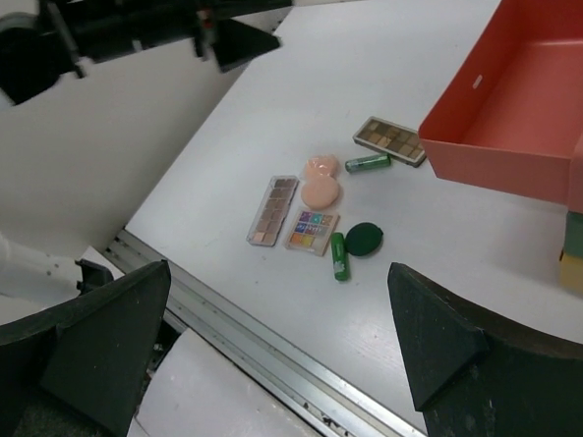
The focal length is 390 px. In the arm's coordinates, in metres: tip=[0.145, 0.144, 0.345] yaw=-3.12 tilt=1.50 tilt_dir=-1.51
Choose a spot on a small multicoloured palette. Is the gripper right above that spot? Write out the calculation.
Small multicoloured palette: pixel (313, 229)
Where the gripper would land: (445, 408)
Offset right in the picture ≈ -0.137 m
Offset up in the picture ≈ 0.256 m
Picture right, in the arm's axes = (cos(yaw), sin(yaw)) = (cos(-3.12), sin(-3.12)) = (-1.000, -0.022)
Picture up, in the arm's axes = (-sin(yaw), cos(yaw)) = (0.022, -1.000)
Move = offset right · picture right + offset up · picture up = -0.137 · (-1.000, -0.022) + 0.256 · (0.022, -1.000) = (0.143, -0.253) m
Goal = tip + move = (0.145, 0.144) + (0.143, -0.253) = (0.288, -0.109) m
Length of the move = √(0.143² + (-0.253)²) = 0.291 m
Lined up (within 0.02 m)? 0.291 ≥ 0.02, so no
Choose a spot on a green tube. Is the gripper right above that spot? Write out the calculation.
Green tube: pixel (338, 251)
Where the gripper would land: (445, 408)
Offset right in the picture ≈ -0.096 m
Offset up in the picture ≈ 0.201 m
Picture right, in the arm's axes = (cos(yaw), sin(yaw)) = (cos(-3.12), sin(-3.12)) = (-1.000, -0.022)
Picture up, in the arm's axes = (-sin(yaw), cos(yaw)) = (0.022, -1.000)
Move = offset right · picture right + offset up · picture up = -0.096 · (-1.000, -0.022) + 0.201 · (0.022, -1.000) = (0.100, -0.199) m
Goal = tip + move = (0.145, 0.144) + (0.100, -0.199) = (0.245, -0.055) m
Length of the move = √(0.100² + (-0.199)²) = 0.223 m
Lined up (within 0.02 m)? 0.223 ≥ 0.02, so no
